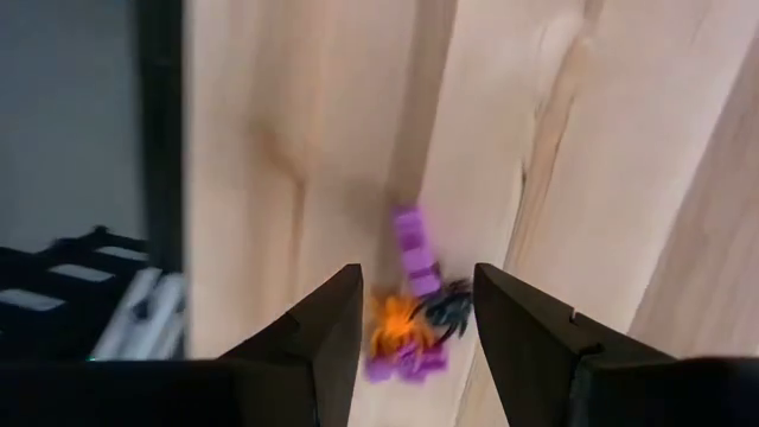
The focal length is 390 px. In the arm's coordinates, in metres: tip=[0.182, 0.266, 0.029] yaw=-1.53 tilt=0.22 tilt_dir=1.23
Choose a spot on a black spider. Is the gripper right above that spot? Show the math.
Black spider: pixel (446, 306)
Spot straight below the gripper: (434, 238)
Gap right in the picture ~ 0.006 m
Gap up in the picture ~ -0.025 m
Picture right, in the arm's axes = (cos(yaw), sin(yaw)) = (cos(-1.53), sin(-1.53)) = (0.041, -0.999)
Picture up, in the arm's axes = (-sin(yaw), cos(yaw)) = (0.999, 0.041)
Move = gap right * picture right + gap up * picture up = 0.006 * (0.041, -0.999) + (-0.025) * (0.999, 0.041) = (-0.025, -0.007) m
Goal = tip + move = (0.182, 0.266) + (-0.025, -0.007) = (0.157, 0.259) m
Length of the move = sqrt((-0.025)**2 + (-0.007)**2) = 0.026 m
Lined up (within 0.02 m)? 0.026 >= 0.02, so no
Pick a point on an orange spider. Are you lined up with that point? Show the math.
Orange spider: pixel (401, 330)
Spot straight below the gripper: (434, 238)
Gap right in the picture ~ -0.010 m
Gap up in the picture ~ -0.036 m
Picture right, in the arm's axes = (cos(yaw), sin(yaw)) = (cos(-1.53), sin(-1.53)) = (0.041, -0.999)
Picture up, in the arm's axes = (-sin(yaw), cos(yaw)) = (0.999, 0.041)
Move = gap right * picture right + gap up * picture up = -0.010 * (0.041, -0.999) + (-0.036) * (0.999, 0.041) = (-0.036, 0.009) m
Goal = tip + move = (0.182, 0.266) + (-0.036, 0.009) = (0.146, 0.275) m
Length of the move = sqrt((-0.036)**2 + 0.009**2) = 0.037 m
Lined up (within 0.02 m)? 0.037 >= 0.02, so no
